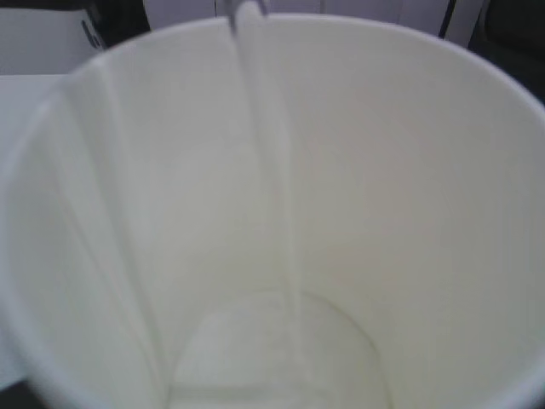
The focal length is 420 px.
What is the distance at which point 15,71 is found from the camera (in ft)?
1.96

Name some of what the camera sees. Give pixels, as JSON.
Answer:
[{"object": "stream", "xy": [265, 128]}, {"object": "paper cup", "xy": [383, 196]}]
